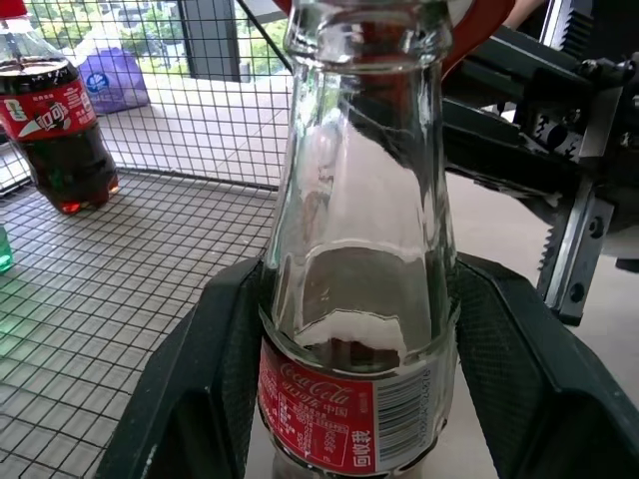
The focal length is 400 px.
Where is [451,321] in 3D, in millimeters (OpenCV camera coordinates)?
(28, 17, 82)

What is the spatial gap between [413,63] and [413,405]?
6.6 cm

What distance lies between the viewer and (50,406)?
0.595ft

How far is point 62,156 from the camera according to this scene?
0.953ft

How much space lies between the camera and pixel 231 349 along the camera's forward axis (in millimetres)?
67

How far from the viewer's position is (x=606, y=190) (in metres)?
0.113

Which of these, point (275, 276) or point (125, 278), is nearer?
point (275, 276)

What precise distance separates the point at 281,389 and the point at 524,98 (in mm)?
109

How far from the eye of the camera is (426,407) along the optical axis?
3.32 inches

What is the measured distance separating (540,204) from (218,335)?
11.8cm

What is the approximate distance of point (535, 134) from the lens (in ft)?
0.395

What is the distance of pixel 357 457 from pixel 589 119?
0.111 m

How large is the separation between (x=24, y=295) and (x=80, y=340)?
0.060 meters

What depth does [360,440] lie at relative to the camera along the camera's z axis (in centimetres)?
8.3

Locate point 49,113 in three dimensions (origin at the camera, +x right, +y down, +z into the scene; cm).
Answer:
(-18.5, -8.7, 27.2)

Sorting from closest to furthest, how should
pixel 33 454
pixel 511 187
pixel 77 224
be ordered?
pixel 511 187 → pixel 33 454 → pixel 77 224

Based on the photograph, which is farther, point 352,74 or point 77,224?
point 77,224

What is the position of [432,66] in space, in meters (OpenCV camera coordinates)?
(0.020, -0.031, 0.071)

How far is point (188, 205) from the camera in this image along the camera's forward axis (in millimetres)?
328

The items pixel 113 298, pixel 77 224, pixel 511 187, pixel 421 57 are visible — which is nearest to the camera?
pixel 421 57

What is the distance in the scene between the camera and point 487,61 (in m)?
0.114

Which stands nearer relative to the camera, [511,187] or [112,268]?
[511,187]

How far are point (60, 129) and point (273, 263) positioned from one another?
0.901 feet
